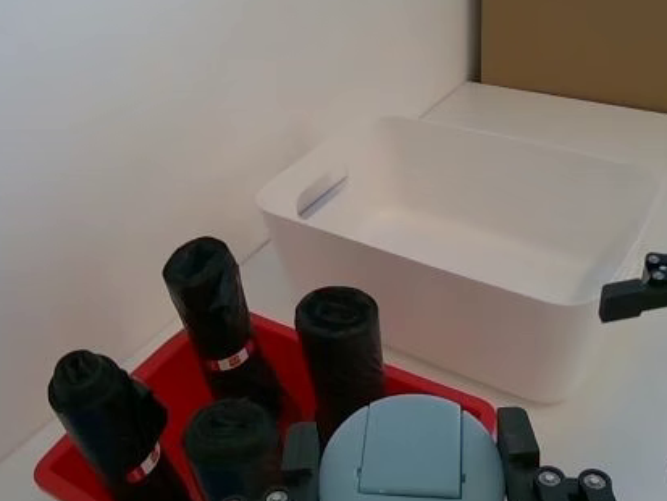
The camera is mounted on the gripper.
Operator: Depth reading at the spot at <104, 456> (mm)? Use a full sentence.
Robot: Looking through the camera, the spot at <104, 456> is about 354 millimetres away.
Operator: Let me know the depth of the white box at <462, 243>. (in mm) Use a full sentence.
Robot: From the viewpoint of this photo, the white box at <462, 243> is 641 millimetres away.
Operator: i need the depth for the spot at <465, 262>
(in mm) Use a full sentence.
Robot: Along the camera's viewing axis, the spot at <465, 262> is 620 millimetres out.
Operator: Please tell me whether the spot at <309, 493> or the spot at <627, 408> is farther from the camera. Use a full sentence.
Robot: Between the spot at <309, 493> and the spot at <627, 408>, the one lying at greater depth is the spot at <627, 408>.
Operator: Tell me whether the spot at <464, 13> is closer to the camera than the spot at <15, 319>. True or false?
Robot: false
